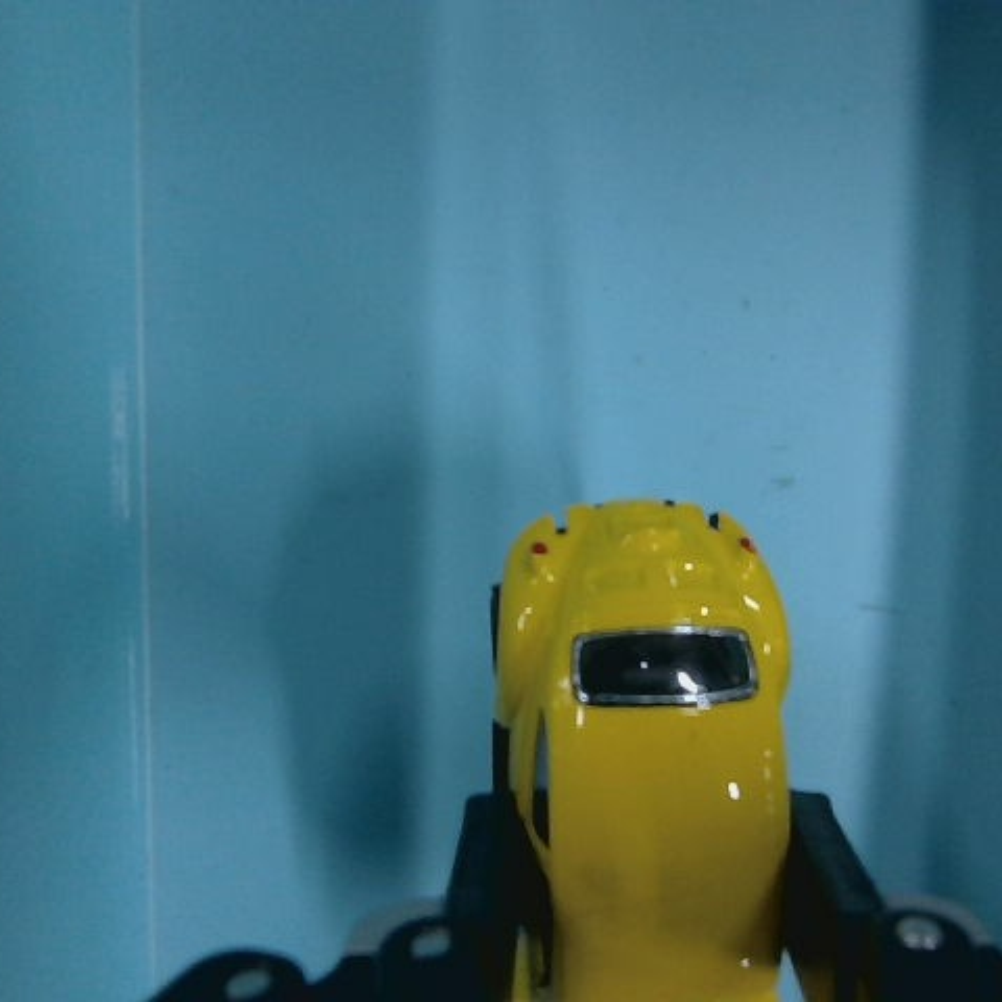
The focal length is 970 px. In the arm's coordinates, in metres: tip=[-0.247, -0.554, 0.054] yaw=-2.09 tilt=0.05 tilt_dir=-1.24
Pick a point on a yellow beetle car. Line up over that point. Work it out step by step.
Yellow beetle car: at (641, 627)
Going straight down, the gripper lands at: (647, 857)
Error right in the image ≈ -0.003 m
Error up in the image ≈ 0.042 m
Image right, in the arm's axes = (cos(yaw), sin(yaw)) = (cos(-2.09), sin(-2.09)) = (-0.496, -0.868)
Image up, in the arm's axes = (-sin(yaw), cos(yaw)) = (0.868, -0.496)
Move = error right × image right + error up × image up = -0.003 × (-0.496, -0.868) + 0.042 × (0.868, -0.496) = (0.038, -0.018) m
Goal = tip + move = (-0.247, -0.554) + (0.038, -0.018) = (-0.209, -0.572) m
Length of the move = √(0.038² + (-0.018)²) = 0.042 m
Already lined up (within 0.02 m)? 0.042 ≥ 0.02, so no
